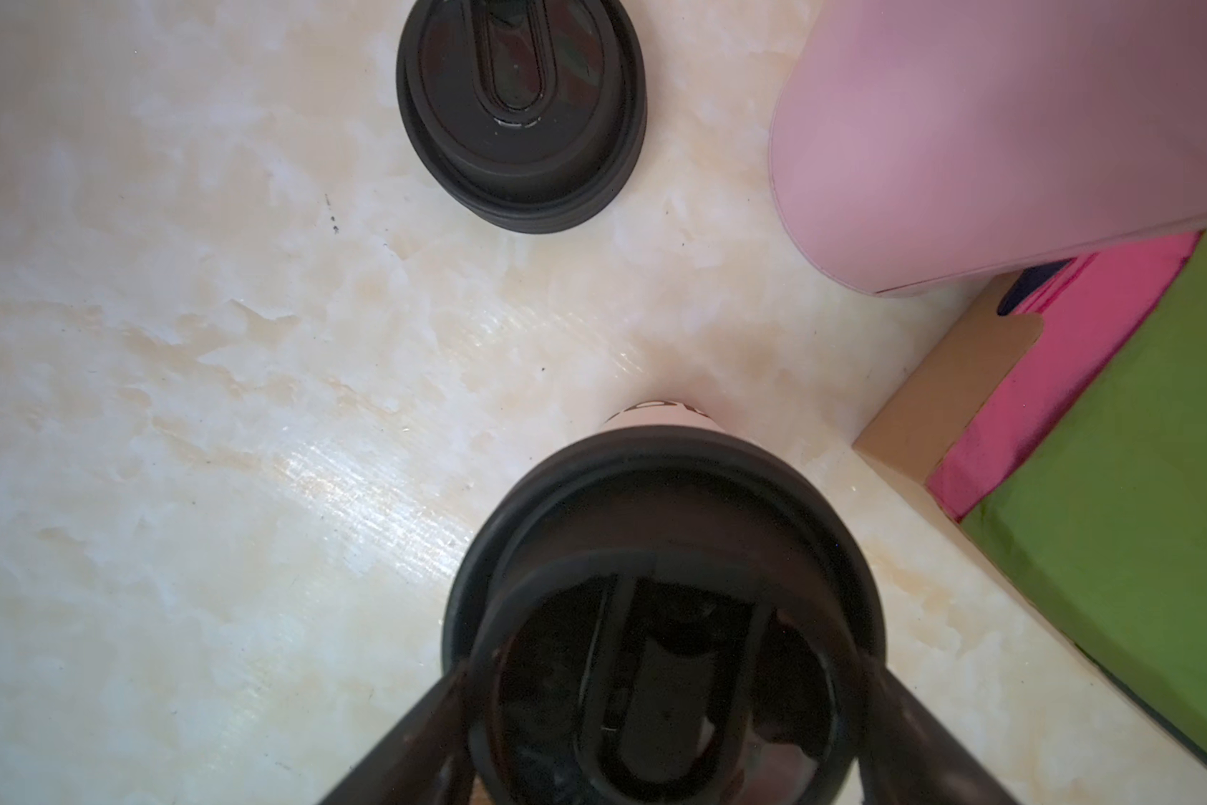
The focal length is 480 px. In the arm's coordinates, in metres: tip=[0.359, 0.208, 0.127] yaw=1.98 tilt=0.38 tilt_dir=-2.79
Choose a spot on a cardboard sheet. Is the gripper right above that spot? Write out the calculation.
Cardboard sheet: at (943, 387)
Where the gripper would land: (663, 688)
Gap right in the picture ≈ 0.105 m
Gap up in the picture ≈ 0.053 m
Picture right, in the arm's axes = (cos(yaw), sin(yaw)) = (cos(1.98), sin(1.98)) = (-0.398, 0.917)
Picture up, in the arm's axes = (-sin(yaw), cos(yaw)) = (-0.917, -0.398)
Move = gap right × picture right + gap up × picture up = 0.105 × (-0.398, 0.917) + 0.053 × (-0.917, -0.398) = (-0.090, 0.075) m
Goal = tip + move = (0.359, 0.208) + (-0.090, 0.075) = (0.269, 0.283) m
Distance to move = √((-0.090)² + 0.075²) = 0.117 m
Lined up (within 0.02 m)? 0.117 ≥ 0.02, so no
